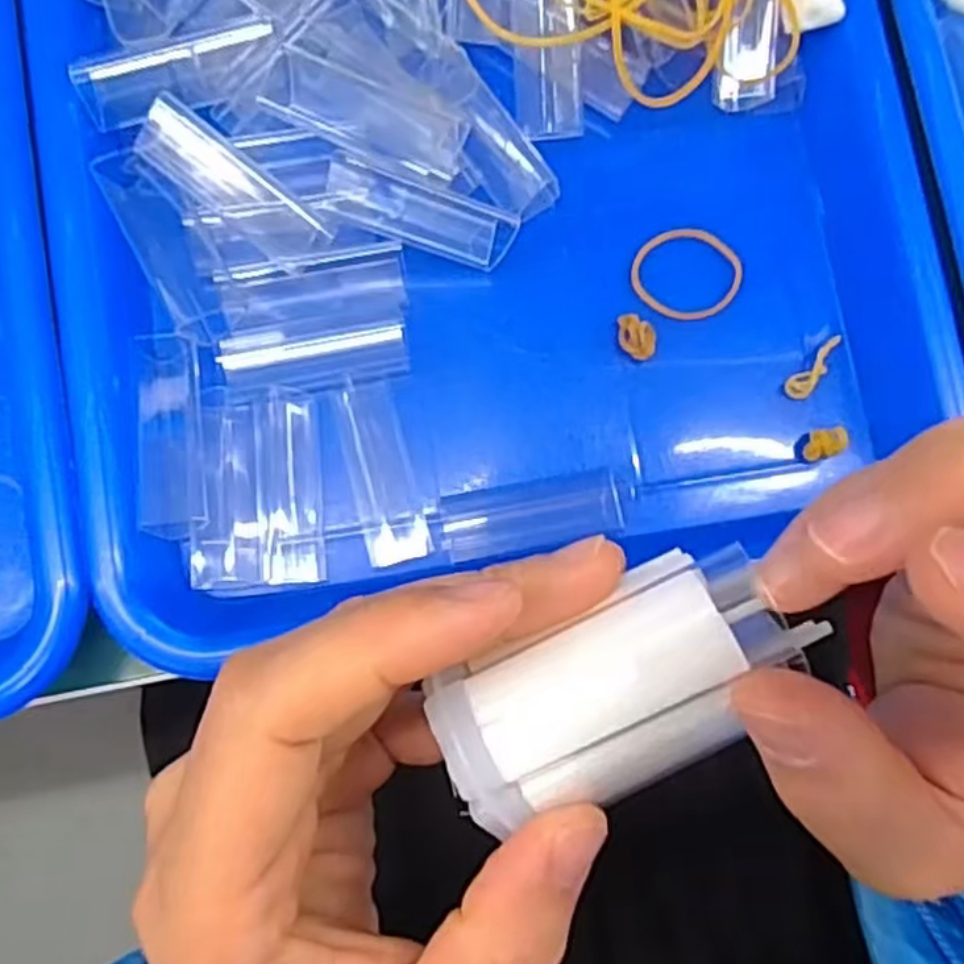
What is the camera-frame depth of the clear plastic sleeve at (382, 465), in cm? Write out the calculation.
Edges: (359, 385), (404, 565)
Physical size across the line of sight ≈ 5.4 cm
Size in the image = √((404 - 359)² + (565 - 385)²) = 186 px
Focal length ≈ 880 px
Distance = focal length · physical size / size in the image = 880 · 5.4 / 186 = 25.5 cm
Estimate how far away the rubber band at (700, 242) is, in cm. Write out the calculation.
Edges: (629, 274), (744, 274)
Physical size across the line of sight ≈ 3.6 cm
Size in the image = 744 - 629 = 115 px
Distance = focal length · physical size / size in the image = 880 · 3.6 / 115 = 27.5 cm
